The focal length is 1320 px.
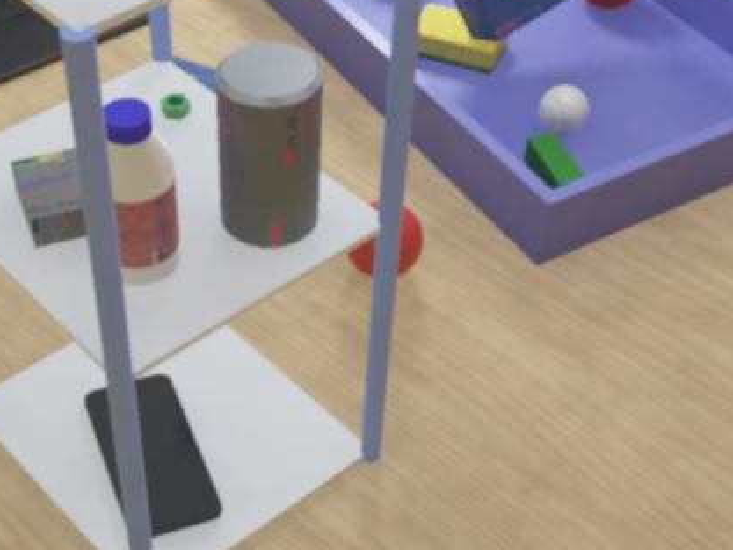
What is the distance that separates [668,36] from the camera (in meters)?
1.517

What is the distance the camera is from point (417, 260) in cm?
120.3

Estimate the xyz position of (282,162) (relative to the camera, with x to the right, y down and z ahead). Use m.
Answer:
(-0.052, -0.069, 0.816)

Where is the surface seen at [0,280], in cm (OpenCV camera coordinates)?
(-33.5, 0.4, 119.1)

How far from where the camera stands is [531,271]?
1.233m

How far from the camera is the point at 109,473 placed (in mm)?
1022

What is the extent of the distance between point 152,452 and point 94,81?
1.566ft

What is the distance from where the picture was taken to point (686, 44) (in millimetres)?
1505

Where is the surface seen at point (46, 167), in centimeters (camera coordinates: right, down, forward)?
(-21.5, -7.2, 87.9)

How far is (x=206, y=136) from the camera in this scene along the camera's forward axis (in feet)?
3.127

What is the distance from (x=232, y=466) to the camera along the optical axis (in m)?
1.043

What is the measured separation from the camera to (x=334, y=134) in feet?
4.489

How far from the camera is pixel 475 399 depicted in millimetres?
1116
